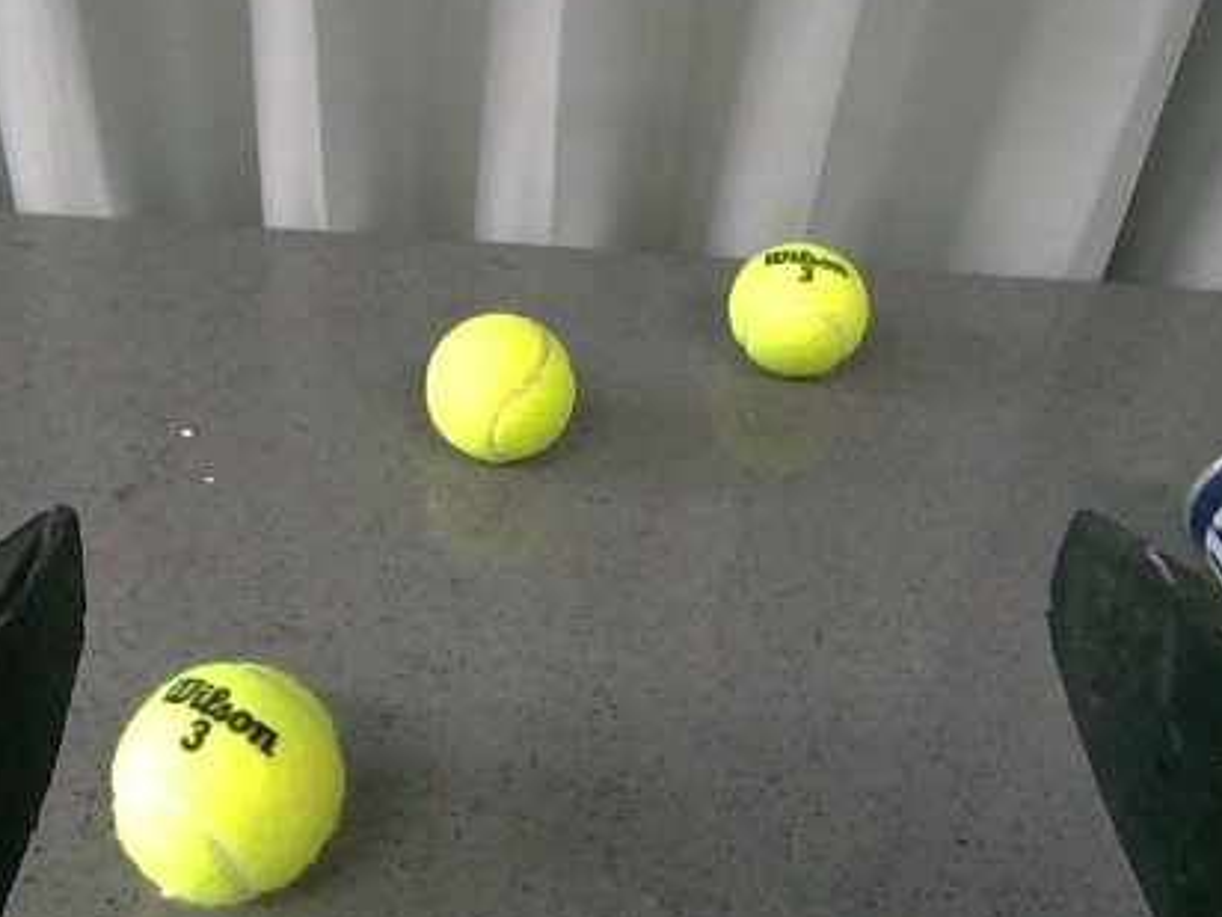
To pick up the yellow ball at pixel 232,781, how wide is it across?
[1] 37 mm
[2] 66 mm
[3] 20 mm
2

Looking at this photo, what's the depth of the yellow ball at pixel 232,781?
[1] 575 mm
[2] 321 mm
2

